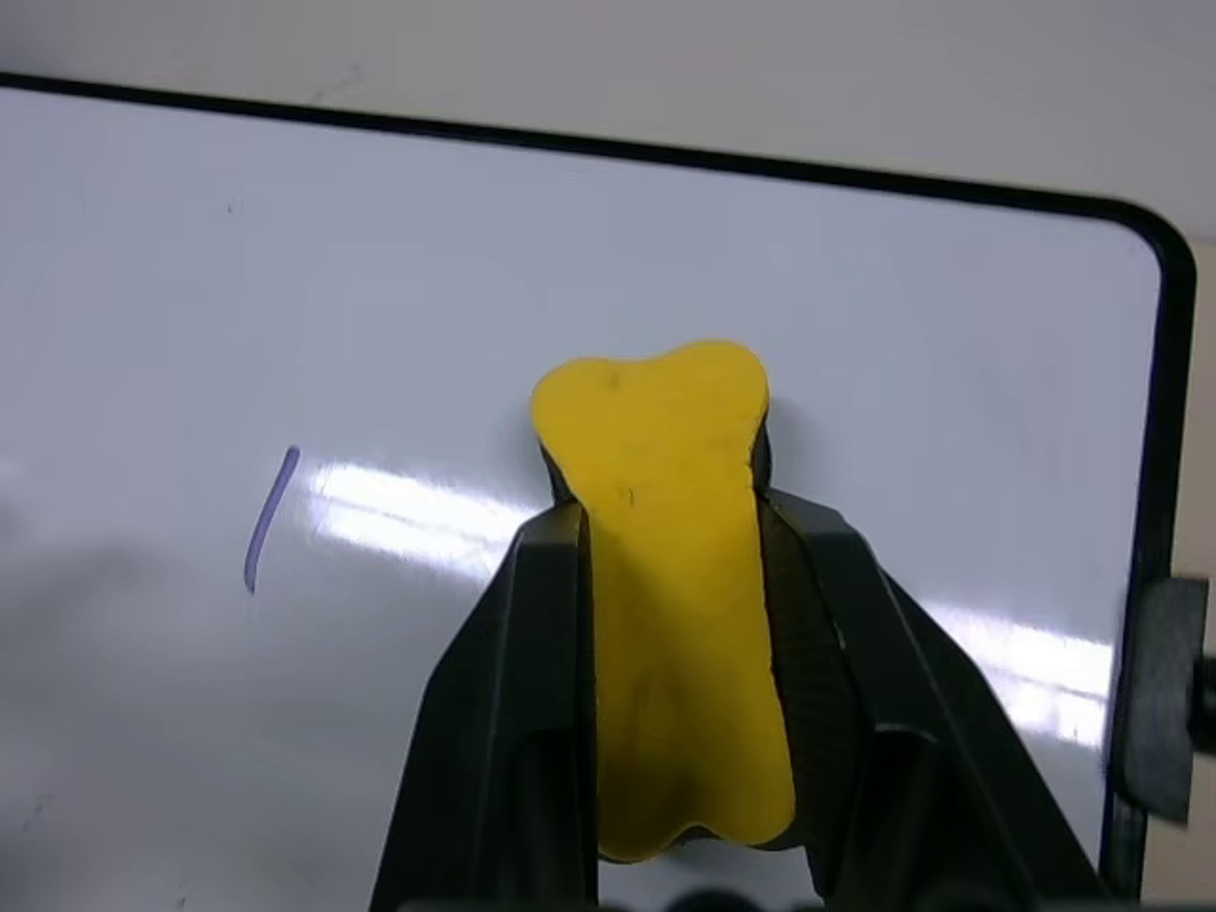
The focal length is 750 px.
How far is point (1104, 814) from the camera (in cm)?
9.5
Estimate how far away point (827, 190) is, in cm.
13.1
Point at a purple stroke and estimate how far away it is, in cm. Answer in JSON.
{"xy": [266, 515], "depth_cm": 13.1}
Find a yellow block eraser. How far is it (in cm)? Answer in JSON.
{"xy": [667, 591], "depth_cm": 9.5}
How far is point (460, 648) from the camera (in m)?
0.072
